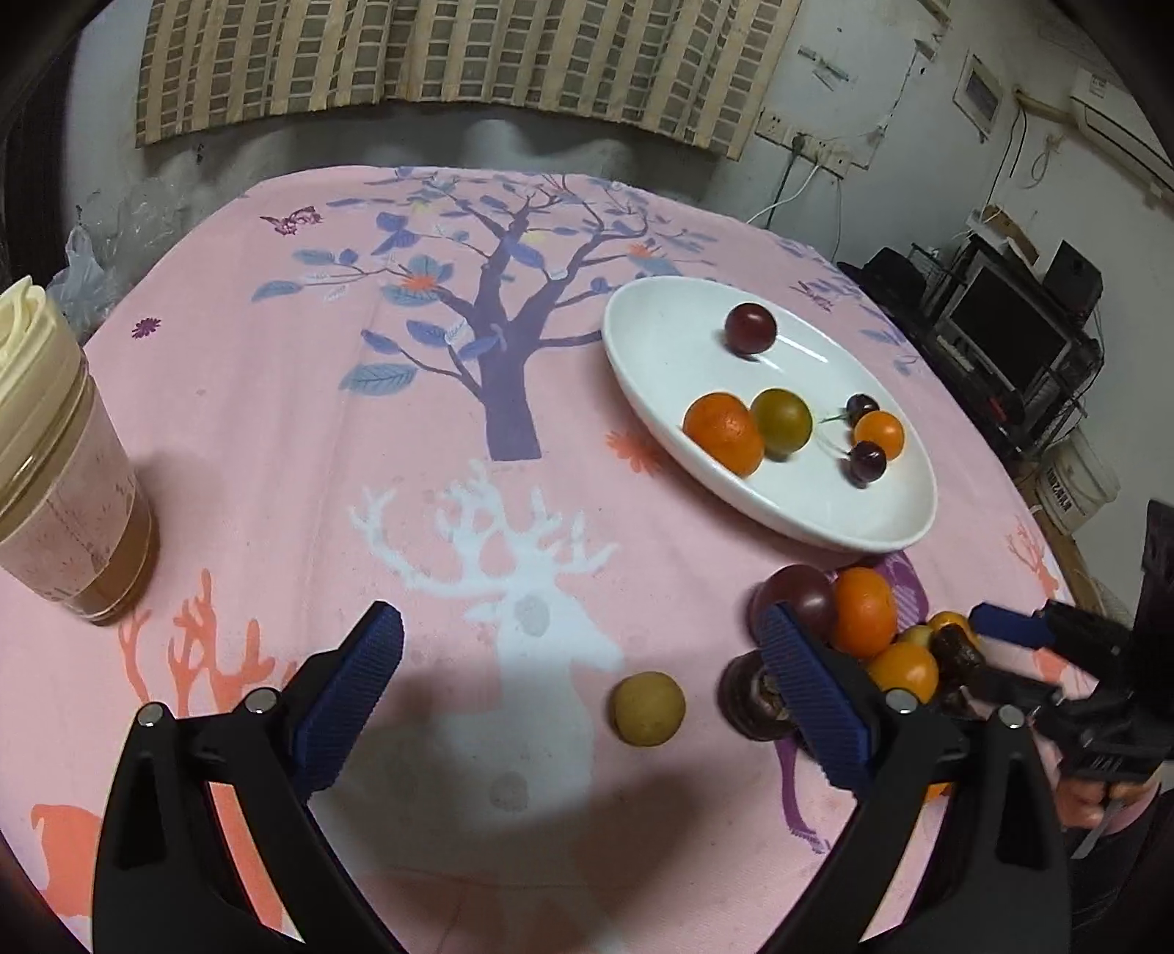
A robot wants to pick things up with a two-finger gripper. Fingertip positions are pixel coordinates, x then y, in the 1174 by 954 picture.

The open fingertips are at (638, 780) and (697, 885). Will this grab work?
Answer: No

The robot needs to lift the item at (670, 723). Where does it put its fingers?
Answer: [[616, 652], [672, 769]]

